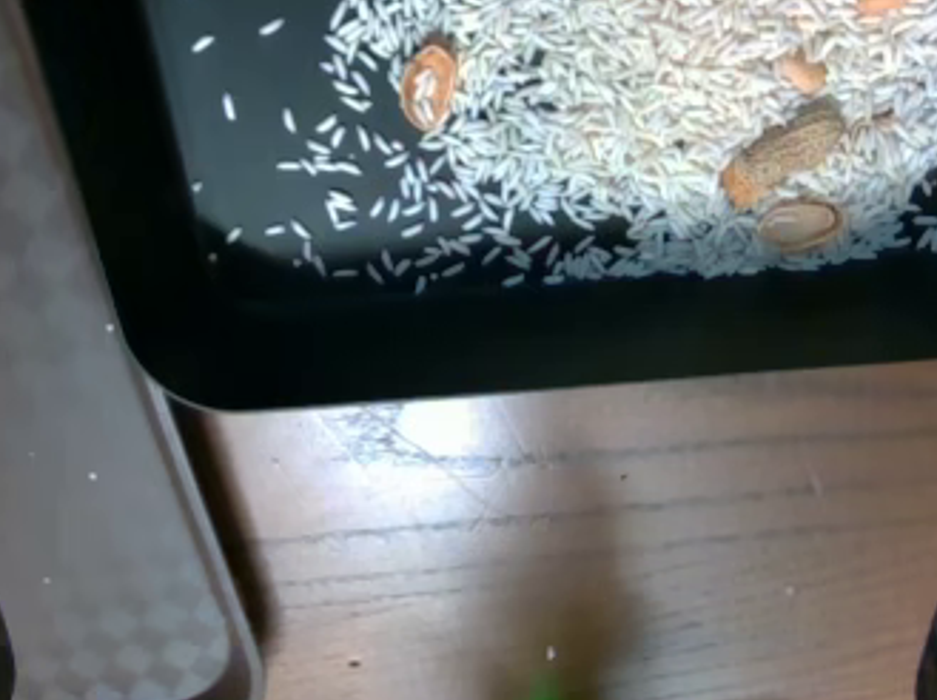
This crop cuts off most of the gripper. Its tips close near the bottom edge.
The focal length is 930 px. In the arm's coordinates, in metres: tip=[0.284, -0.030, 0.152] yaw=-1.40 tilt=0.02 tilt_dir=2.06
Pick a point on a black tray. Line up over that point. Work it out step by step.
Black tray: at (254, 337)
Spot straight below the gripper: (466, 207)
Offset right in the picture ≈ -0.058 m
Offset up in the picture ≈ -0.036 m
Picture right, in the arm's axes = (cos(yaw), sin(yaw)) = (cos(-1.40), sin(-1.40)) = (0.170, -0.985)
Picture up, in the arm's axes = (-sin(yaw), cos(yaw)) = (0.985, 0.170)
Move = offset right × picture right + offset up × picture up = -0.058 × (0.170, -0.985) + (-0.036) × (0.985, 0.170) = (-0.045, 0.051) m
Target = tip + move = (0.284, -0.030) + (-0.045, 0.051) = (0.239, 0.021) m
Distance to move = √((-0.045)² + 0.051²) = 0.068 m
Lined up before the move (within 0.02 m)? 0.068 ≥ 0.02, so no
